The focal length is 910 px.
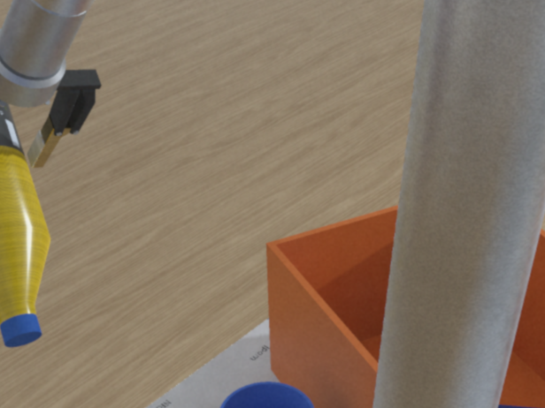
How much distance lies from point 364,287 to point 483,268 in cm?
70.6

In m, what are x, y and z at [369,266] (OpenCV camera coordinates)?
(0.105, 0.068, 0.995)

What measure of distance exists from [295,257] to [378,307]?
14.5cm

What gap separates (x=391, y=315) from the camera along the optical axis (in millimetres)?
342

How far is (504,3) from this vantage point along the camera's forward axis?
25.2 cm

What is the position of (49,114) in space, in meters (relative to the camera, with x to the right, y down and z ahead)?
(-0.184, -0.074, 0.750)

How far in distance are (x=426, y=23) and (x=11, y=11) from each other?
405 mm

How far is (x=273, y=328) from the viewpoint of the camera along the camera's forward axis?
969mm

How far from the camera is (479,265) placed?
12.01 inches

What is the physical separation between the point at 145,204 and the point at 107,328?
1.992 ft

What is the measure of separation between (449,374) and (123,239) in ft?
7.87

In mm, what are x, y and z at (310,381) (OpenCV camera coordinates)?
(38, 176, 906)

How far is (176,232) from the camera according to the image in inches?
106.38

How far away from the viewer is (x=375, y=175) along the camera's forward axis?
116.49 inches

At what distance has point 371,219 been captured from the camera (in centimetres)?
96.3

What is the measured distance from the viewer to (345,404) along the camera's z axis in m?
0.84

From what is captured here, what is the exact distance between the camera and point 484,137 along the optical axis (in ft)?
0.91
